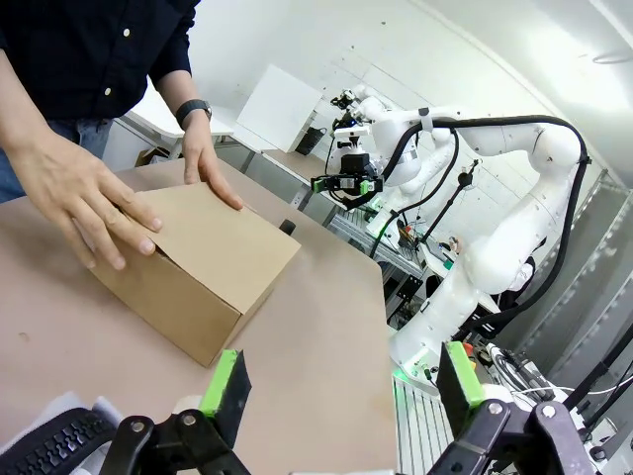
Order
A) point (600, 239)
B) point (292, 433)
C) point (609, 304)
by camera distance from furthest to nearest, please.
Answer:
point (600, 239) > point (609, 304) > point (292, 433)

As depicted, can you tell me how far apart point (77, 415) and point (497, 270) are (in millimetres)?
714

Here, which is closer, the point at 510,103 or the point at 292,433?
the point at 292,433

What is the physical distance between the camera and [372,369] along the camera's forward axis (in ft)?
1.741

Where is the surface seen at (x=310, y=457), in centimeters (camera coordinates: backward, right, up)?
(-32.2, -0.7, -22.0)

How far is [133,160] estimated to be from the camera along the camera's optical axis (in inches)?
82.69

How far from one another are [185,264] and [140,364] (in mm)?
108

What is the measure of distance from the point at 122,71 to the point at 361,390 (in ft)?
2.024

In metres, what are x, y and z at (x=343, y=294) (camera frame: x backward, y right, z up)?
(-0.704, 0.052, -0.102)

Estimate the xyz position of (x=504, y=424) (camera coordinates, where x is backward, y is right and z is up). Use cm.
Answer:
(-8.1, 5.2, -5.0)

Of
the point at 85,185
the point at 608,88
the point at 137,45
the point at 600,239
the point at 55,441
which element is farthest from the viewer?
the point at 600,239

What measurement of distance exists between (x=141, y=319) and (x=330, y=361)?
26.8 cm

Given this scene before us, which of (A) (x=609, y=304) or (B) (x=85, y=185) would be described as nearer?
(B) (x=85, y=185)

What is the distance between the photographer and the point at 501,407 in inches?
3.34

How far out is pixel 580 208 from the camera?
3169 millimetres

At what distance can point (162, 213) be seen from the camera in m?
0.381

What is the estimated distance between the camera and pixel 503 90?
9.303 feet

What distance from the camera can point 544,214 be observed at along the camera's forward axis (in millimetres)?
681

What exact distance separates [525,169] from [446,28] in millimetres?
1591

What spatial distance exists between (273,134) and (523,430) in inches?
87.52

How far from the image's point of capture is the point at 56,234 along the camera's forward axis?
0.359 metres

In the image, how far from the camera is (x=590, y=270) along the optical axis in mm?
2660

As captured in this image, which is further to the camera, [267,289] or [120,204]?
[267,289]
